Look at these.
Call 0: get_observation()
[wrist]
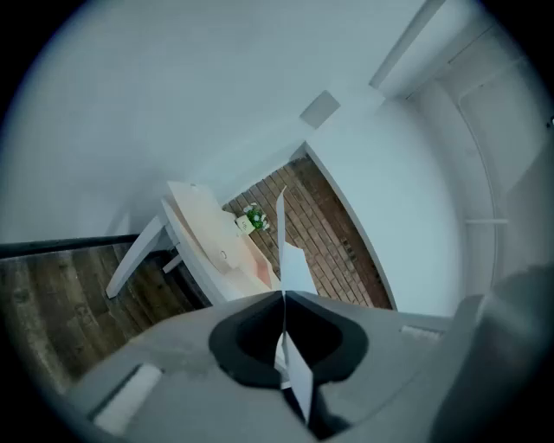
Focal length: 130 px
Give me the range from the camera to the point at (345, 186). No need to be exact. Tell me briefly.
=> About 76 cm from the camera.
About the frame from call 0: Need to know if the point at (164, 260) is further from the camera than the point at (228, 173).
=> yes
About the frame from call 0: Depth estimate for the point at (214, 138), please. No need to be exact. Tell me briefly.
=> Looks like 51 cm.
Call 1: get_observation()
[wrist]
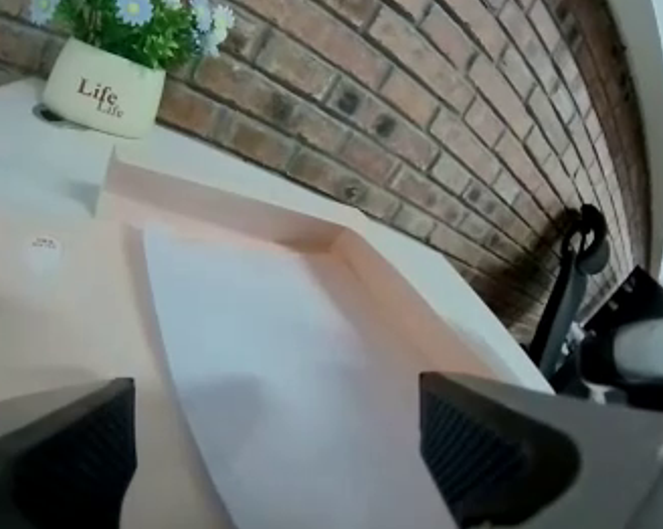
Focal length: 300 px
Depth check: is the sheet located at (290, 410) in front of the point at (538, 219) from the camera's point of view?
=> yes
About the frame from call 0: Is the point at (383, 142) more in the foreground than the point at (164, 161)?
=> no
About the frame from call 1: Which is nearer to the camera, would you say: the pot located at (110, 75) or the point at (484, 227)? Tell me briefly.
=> The pot located at (110, 75) sits closer.
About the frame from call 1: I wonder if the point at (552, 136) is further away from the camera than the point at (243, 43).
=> yes
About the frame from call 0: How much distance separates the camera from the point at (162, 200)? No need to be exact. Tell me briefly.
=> 29 cm, roughly.
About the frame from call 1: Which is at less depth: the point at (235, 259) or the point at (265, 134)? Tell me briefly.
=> Closer: the point at (235, 259)
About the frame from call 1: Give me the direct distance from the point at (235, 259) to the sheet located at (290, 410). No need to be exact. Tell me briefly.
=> Close to 12 cm.
